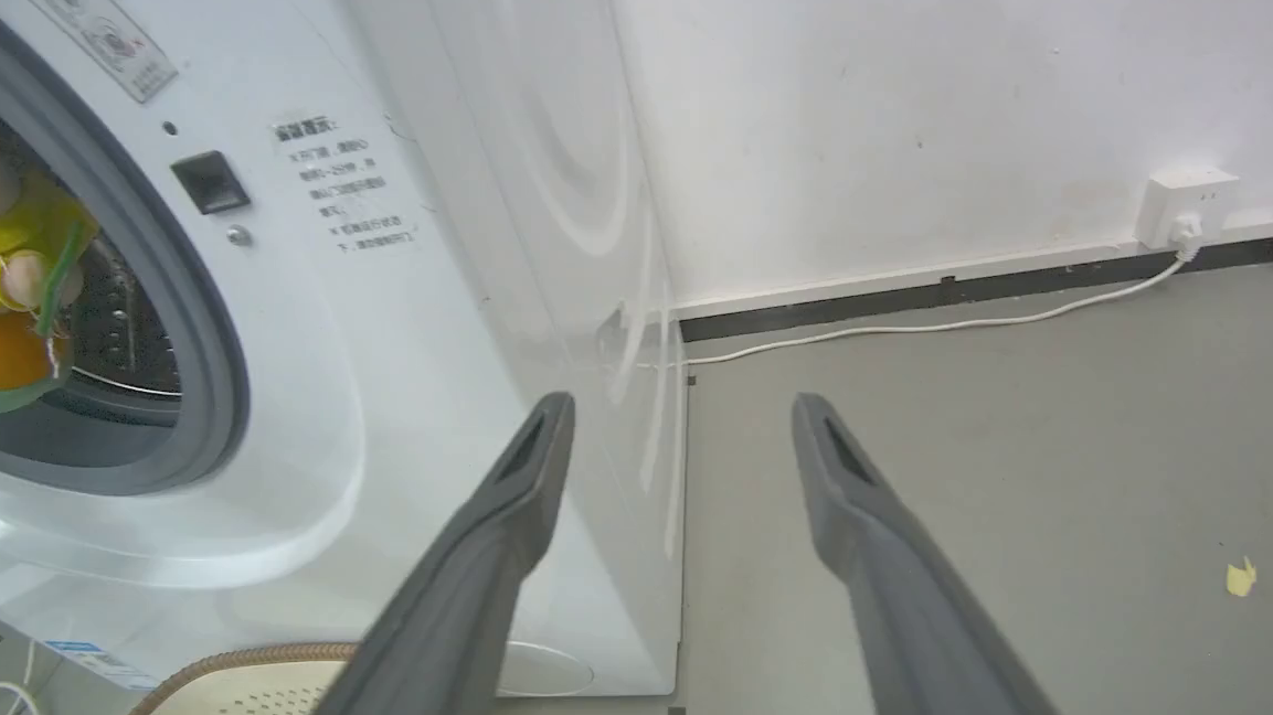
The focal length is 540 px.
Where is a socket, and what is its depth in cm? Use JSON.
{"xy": [1185, 191], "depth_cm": 66.0}
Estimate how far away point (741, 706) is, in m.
0.465
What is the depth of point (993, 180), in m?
0.686
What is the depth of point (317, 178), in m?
0.182
